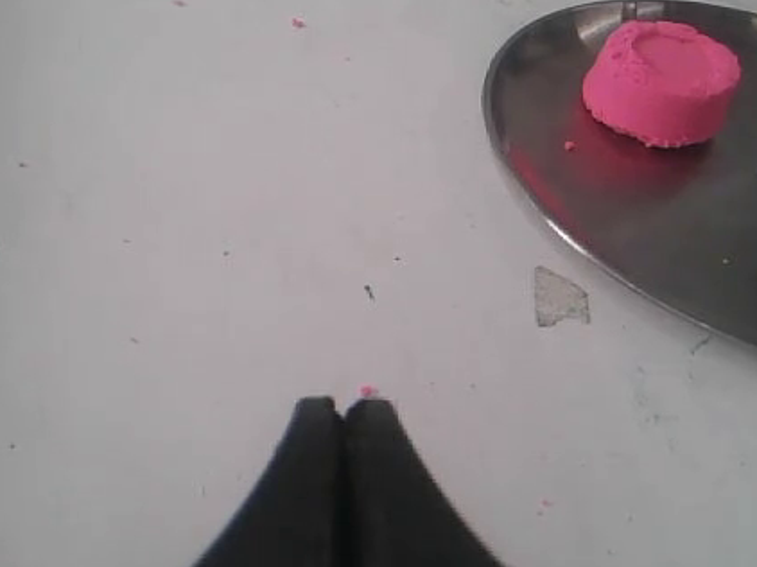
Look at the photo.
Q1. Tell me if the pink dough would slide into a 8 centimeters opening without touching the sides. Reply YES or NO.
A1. YES.

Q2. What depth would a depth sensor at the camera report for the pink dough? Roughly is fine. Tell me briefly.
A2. Roughly 40 centimeters.

